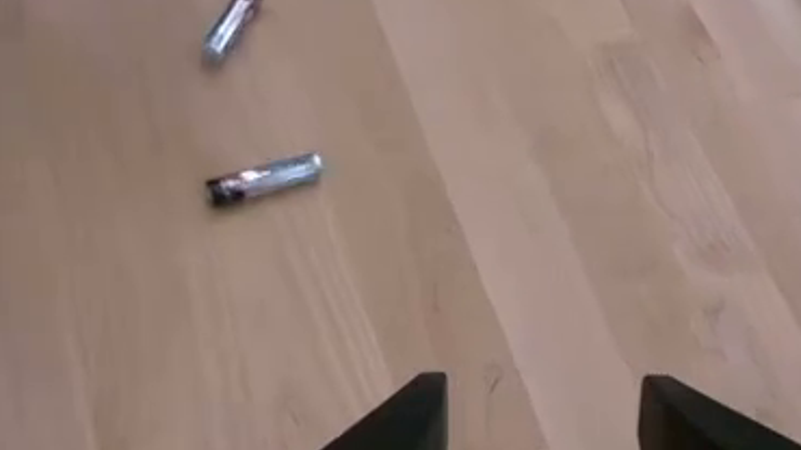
Input: Looking down the gripper's axis, how far ahead of the tips is the silver battery at [297, 171]?
Output: About 17.1 cm.
Input: Which way to the silver battery at [297, 171] from the tool tip, left or right?
Output: Left, as far as I can tell.
